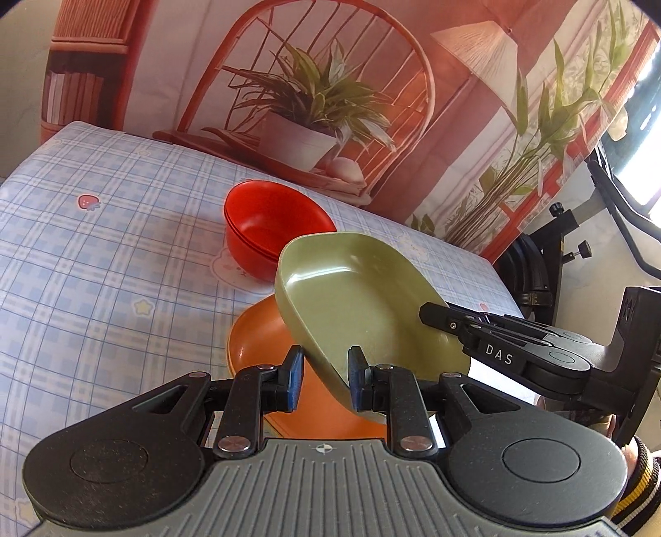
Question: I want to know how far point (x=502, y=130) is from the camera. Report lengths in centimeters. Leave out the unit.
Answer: 54.2

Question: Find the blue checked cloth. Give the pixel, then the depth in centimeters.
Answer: (x=103, y=269), 21.8 cm

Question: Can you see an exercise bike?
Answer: nope

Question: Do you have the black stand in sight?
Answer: yep

